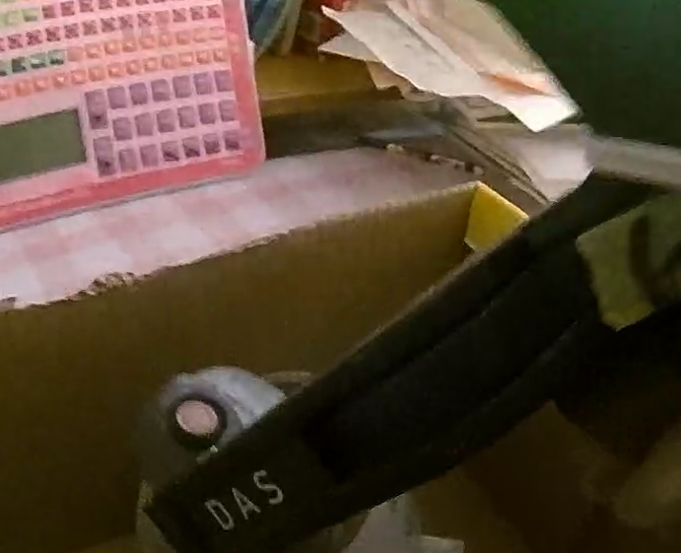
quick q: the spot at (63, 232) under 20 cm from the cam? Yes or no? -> no
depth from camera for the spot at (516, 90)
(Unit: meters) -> Maybe 0.454 m.
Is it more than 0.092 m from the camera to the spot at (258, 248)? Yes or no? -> yes
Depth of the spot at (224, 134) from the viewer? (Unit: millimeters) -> About 508 mm from the camera.
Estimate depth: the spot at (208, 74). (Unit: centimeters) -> The spot at (208, 74) sits about 49.7 cm away.
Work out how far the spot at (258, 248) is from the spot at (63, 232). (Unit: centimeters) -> Estimated: 26.0 cm.
